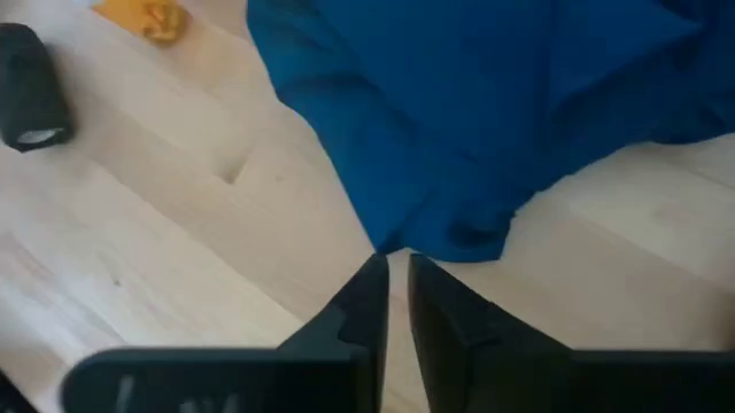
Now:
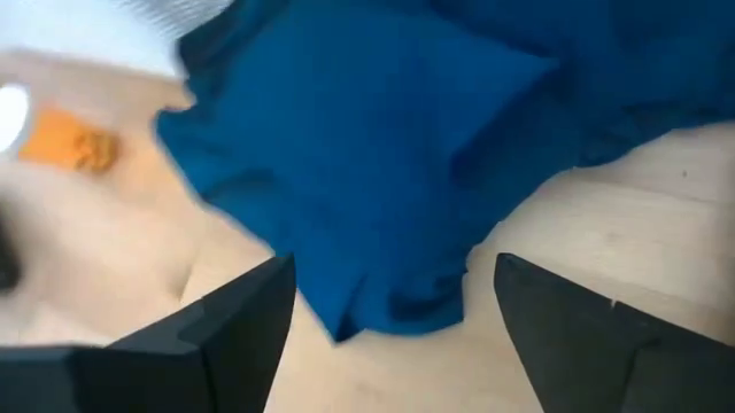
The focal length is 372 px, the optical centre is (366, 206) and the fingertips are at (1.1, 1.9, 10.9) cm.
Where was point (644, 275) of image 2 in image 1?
[677, 254]
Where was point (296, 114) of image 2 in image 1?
[412, 24]
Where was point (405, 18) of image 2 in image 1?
out of view
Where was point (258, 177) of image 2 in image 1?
[348, 79]
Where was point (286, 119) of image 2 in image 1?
[399, 27]
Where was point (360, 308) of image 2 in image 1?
[412, 226]
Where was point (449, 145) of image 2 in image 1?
[560, 87]
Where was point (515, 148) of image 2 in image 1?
[616, 106]
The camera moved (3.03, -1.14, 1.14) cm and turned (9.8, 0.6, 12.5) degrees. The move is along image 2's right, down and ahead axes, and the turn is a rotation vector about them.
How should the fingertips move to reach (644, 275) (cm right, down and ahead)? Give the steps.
Match in image 1: (677, 254)
Lens distortion: small
Corrected for the turn = (677, 254) rotated by (-9.8, -0.6, -12.5) degrees = (687, 249)
Parallax in x = 687 − 644 = 43 px
Pixels from centre = 687 − 366 = 321 px
Depth = (focal length × move right − pixels from centre × move ahead) / parallax = (372 × 3.03 − 321 × 1.14) / 43 = (1127.16 − 365.94) / 43 = 761.22 / 43 = 17.7 cm
Right of the camera ≈ 13.4 cm
Down from the camera ≈ 3.4 cm
From the fingertips = (right, down, depth) − fingertips = (13.4, 3.4, 17.7) − (1.1, 1.9, 10.9) = (12.3, 1.5, 6.8) cm
Is that point where the fingertips would close? no
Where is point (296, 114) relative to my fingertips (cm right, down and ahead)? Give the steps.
Match in image 1: (412, 24)
Lens distortion: small
Corrected for the turn = (412, 24) rotated by (-9.8, -0.6, -12.5) degrees = (374, 92)
Parallax in x = 374 − 296 = 78 px
Pixels from centre = 374 − 366 = 8 px
Depth = (focal length × move right − pixels from centre × move ahead) / parallax = (372 × 3.03 − 8 × 1.14) / 78 = (1127.16 − 9.12) / 78 = 1118.04 / 78 = 14.3 cm
Right of the camera = (x − centre x) × depth / focal length = (296 − 366) × 14.3 / 372 = -2.7 cm
Down from the camera = (y − centre y) × depth / focal length = (114 − 206) × 14.3 / 372 = -3.5 cm
From the fingertips = (right, down, depth) − fingertips = (-2.7, -3.5, 14.3) − (1.1, 1.9, 10.9) = (-3.8, -5.4, 3.4) cm
Is that point where the fingertips would close? no
